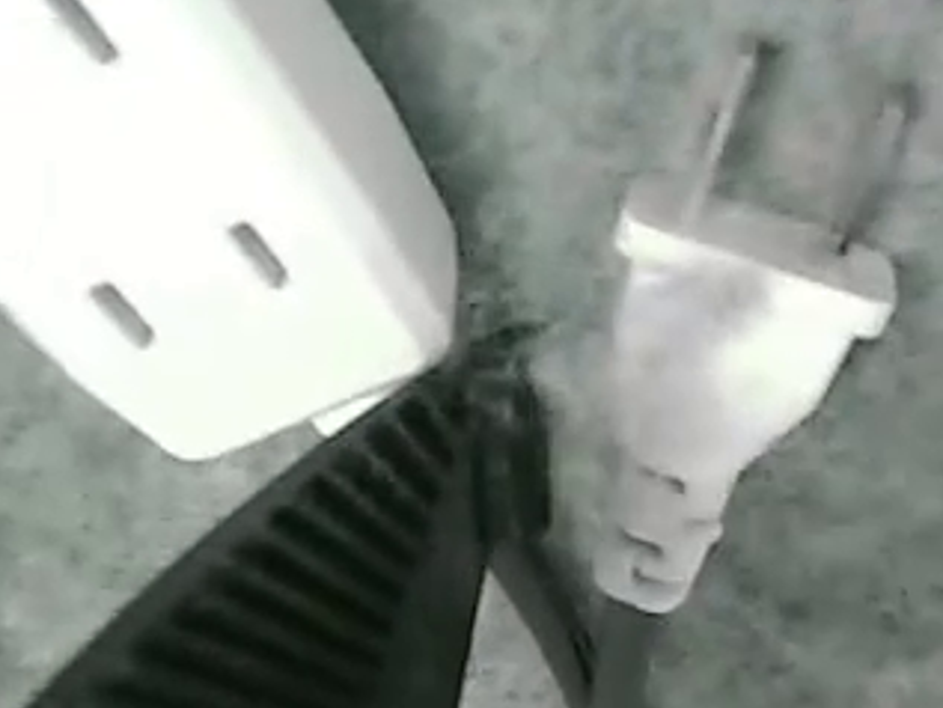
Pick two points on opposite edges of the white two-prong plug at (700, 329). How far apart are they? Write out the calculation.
Real span ≈ 2.2 cm
Edges: (613, 323), (859, 342)
Apparent span = √((859 - 613)² + (342 - 323)²) = 247 px
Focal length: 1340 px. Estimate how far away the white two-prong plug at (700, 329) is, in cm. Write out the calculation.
Depth = focal length · real span / apparent span = 1340 · 2.2 / 247 = 11.9 cm
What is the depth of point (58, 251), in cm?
10.7
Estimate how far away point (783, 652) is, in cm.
14.7
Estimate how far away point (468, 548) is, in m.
0.112
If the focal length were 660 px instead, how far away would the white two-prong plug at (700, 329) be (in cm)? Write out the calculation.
Depth = focal length · real span / apparent span = 660 · 2.2 / 247 = 5.9 cm
